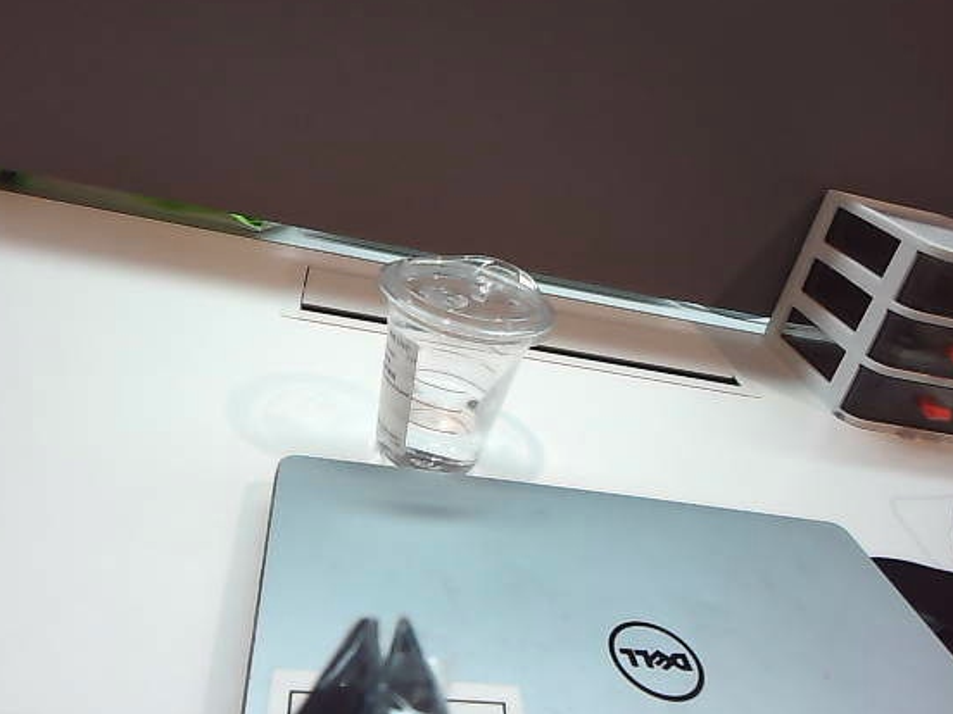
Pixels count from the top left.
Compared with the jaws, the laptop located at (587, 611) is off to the right.
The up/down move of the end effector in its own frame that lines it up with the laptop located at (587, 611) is 0.19 m down.
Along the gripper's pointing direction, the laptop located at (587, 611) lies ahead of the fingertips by 0.17 m.
